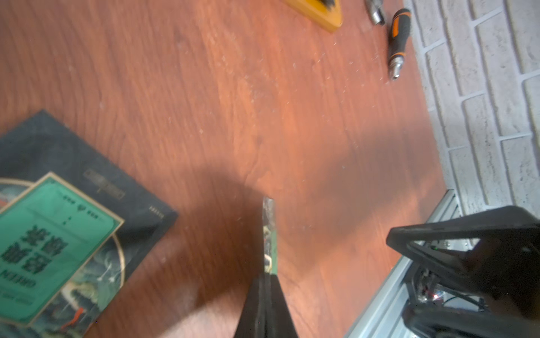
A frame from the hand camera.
Question: Tell me if the point at (318, 166) is farther away than the point at (406, 65). Yes or no?
Answer: No.

Question: Tell me if the point at (252, 166) is farther away than the point at (126, 166). Yes or no?
Answer: Yes.

Question: How far apart, point to point, are the point at (318, 166) and the point at (126, 166)?
Answer: 17.3 cm.

Question: The point at (231, 299) is how far from the camera?
Answer: 13.7 cm.

Question: Give the depth of the point at (177, 169) relative to the camera.
Answer: 12.8 cm.

Question: The point at (193, 97) is how far from the camera?
Answer: 14.0 cm.

Question: Please give distance of the point at (406, 65) from the point at (252, 166).
Answer: 48.7 cm.

